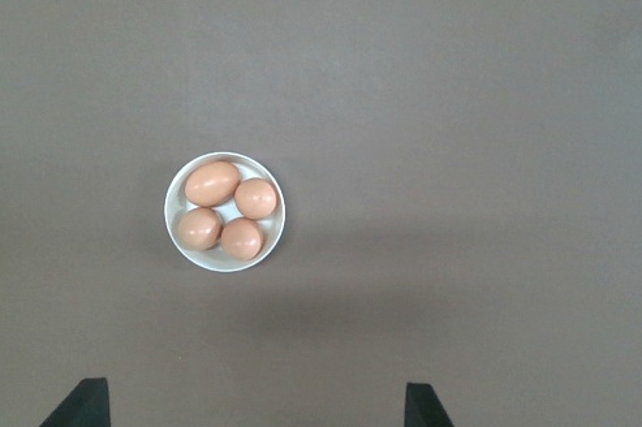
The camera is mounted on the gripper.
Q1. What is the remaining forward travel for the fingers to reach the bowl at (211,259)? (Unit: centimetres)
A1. 34.8 cm

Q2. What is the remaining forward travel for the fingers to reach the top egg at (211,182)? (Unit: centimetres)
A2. 34.7 cm

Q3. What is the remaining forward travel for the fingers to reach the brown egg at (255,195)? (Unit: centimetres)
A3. 33.5 cm

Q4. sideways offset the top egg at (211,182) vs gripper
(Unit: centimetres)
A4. 6.9 cm left

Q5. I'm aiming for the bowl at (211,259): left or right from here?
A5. left

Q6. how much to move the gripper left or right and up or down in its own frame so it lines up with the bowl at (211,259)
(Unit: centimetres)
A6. 7.0 cm left, 3.1 cm down

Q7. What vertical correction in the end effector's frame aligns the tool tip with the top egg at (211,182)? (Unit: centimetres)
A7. 4.7 cm up

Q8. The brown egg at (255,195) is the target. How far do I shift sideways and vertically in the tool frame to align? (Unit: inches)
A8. 0.9 in left, 1.4 in up

